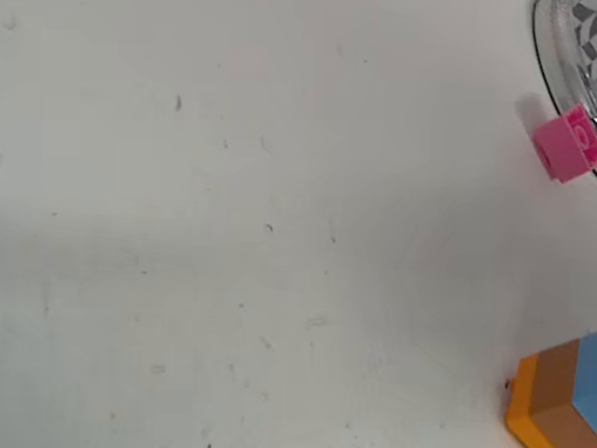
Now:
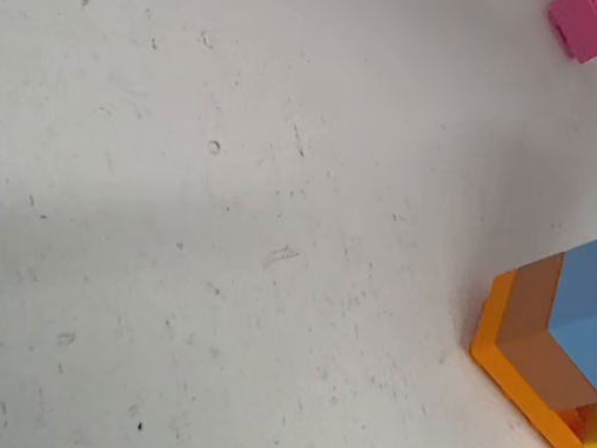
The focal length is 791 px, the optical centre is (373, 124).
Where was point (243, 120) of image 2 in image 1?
[289, 211]
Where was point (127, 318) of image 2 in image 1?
[201, 360]
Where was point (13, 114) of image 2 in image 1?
[125, 191]
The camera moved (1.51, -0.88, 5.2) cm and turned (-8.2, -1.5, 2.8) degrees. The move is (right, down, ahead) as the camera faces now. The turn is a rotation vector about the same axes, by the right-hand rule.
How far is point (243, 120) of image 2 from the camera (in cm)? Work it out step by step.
Same point in image 1: (289, 211)
Lens distortion: small
Without the rotation = (289, 211) rotated by (8.2, 1.5, -2.8) degrees = (312, 101)
Shift in x = 312 - 243 = 69 px
Pixels from centre = 312 - 373 = -61 px
Depth = (focal length * move right - pixels from centre * move ahead) / shift = (791 * 1.51 - (-61) * 5.2) / 69 = (1194.41 - (-317.2)) / 69 = 1511.61 / 69 = 21.9 cm
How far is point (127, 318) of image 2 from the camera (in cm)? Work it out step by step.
Same point in image 1: (201, 360)
Lens distortion: small, but non-square pixels can throw off triangulation
Estimated depth ~ 17.6 cm
